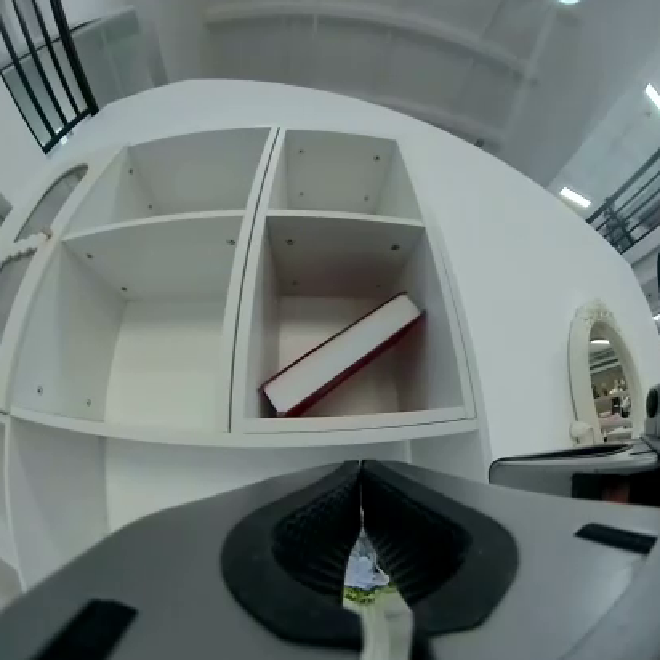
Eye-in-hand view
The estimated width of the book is 6.0 centimeters.
